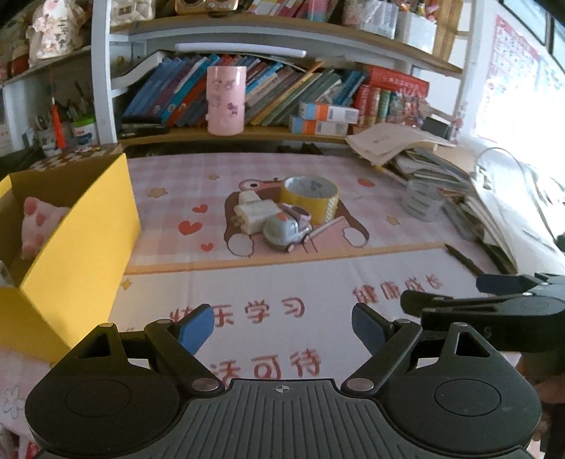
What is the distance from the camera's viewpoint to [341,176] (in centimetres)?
53.6

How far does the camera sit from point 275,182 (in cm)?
48.0

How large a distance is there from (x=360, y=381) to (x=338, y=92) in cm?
71.8

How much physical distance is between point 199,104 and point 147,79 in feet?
0.540

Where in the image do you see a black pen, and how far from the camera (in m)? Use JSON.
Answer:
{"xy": [463, 261], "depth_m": 0.351}

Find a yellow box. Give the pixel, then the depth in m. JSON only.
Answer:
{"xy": [76, 240], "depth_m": 0.172}

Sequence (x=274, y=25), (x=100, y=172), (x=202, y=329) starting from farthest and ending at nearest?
1. (x=274, y=25)
2. (x=100, y=172)
3. (x=202, y=329)

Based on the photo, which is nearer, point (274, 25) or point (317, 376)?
point (317, 376)

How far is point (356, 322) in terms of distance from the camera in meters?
0.127

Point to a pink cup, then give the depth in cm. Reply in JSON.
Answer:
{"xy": [226, 100], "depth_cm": 50.7}

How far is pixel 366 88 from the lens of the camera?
60.8 centimetres

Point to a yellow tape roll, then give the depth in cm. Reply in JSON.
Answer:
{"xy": [310, 198], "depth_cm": 36.3}

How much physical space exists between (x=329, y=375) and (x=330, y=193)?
0.283 m

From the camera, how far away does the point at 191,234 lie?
1.118ft

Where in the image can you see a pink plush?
(37,220)

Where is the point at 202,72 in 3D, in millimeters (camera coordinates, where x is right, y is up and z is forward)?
(-199, 412, 520)

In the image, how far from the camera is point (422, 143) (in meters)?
0.493

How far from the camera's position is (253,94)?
1.918 feet

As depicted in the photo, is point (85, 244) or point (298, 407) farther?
point (85, 244)

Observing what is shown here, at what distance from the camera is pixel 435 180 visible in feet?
1.665

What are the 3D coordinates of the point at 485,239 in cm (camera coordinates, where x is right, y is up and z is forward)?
(35.0, 0.6, 36.4)

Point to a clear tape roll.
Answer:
(422, 204)

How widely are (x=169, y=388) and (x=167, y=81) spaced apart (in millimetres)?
684
